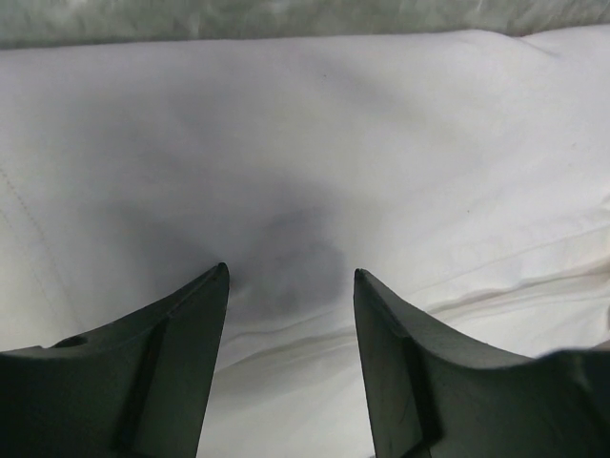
left or right from the fingertips to the white cloth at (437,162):
Right.
forward gripper travel left to the white cloth:
5 centimetres.
